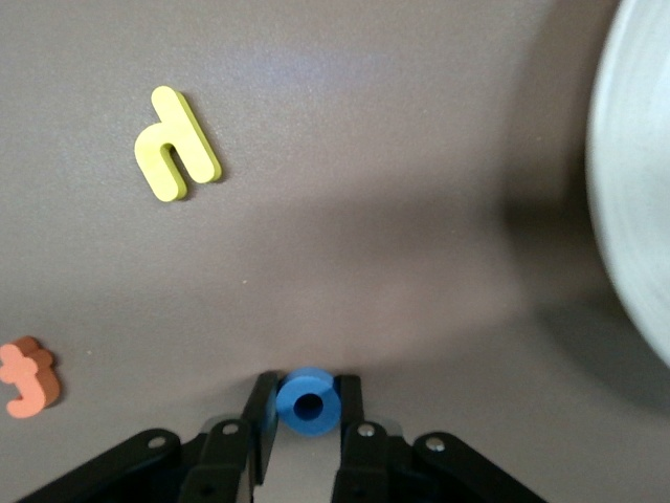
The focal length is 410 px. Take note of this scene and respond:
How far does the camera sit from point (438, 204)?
14.1 cm

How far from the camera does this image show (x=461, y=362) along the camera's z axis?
15.1 centimetres

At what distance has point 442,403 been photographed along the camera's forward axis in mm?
155

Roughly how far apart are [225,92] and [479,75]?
0.280ft

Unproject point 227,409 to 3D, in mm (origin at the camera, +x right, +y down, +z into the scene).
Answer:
(-44, 63, 162)

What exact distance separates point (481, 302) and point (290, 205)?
77mm

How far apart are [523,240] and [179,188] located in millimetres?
121

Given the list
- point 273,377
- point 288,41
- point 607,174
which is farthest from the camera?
point 273,377

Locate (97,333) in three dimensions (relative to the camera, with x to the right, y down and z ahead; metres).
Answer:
(-0.095, 0.032, 0.159)

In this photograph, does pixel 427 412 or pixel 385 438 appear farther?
pixel 427 412

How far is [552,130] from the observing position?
13.2 cm

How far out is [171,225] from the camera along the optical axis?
0.488ft

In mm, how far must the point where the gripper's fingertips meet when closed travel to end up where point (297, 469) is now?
30

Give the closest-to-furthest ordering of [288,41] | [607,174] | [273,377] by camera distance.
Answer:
[607,174] < [288,41] < [273,377]

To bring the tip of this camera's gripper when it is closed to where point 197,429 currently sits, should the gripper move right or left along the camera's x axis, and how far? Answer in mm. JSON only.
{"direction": "left", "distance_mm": 47}

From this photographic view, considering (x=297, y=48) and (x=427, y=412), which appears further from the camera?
(x=427, y=412)

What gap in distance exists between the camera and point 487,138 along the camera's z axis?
0.442 feet

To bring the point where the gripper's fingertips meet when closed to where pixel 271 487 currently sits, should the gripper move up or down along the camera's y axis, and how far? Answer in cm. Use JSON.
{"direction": "down", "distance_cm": 3.8}

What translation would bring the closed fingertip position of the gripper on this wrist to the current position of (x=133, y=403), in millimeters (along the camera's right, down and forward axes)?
(-73, 2, 1)

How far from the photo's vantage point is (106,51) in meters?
0.14

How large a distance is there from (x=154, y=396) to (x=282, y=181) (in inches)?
4.00

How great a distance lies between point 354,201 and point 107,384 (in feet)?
0.41

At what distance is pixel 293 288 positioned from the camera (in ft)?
0.49

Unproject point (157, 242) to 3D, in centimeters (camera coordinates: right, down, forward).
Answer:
(-6.7, -0.4, 15.0)

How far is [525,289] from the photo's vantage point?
0.14 m

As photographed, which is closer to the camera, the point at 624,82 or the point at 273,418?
the point at 624,82

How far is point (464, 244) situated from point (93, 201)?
0.14 meters
